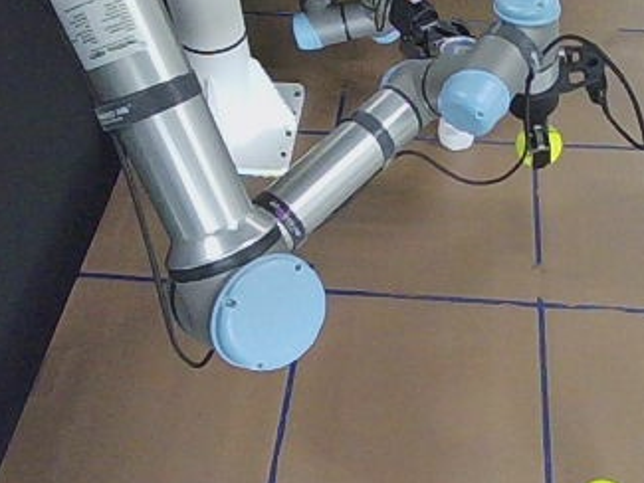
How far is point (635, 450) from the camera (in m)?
1.089
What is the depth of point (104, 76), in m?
0.617
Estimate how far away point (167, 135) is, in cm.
64.0
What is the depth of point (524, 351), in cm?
118.7
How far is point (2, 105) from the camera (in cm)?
113.3
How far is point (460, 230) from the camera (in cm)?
133.3
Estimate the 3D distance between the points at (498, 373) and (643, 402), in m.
0.226
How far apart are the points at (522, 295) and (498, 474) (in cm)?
33.2
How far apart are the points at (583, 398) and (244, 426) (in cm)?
52.2
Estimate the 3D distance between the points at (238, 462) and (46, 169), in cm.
66.6
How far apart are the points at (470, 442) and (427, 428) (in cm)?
6.9
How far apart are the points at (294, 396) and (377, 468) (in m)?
0.178
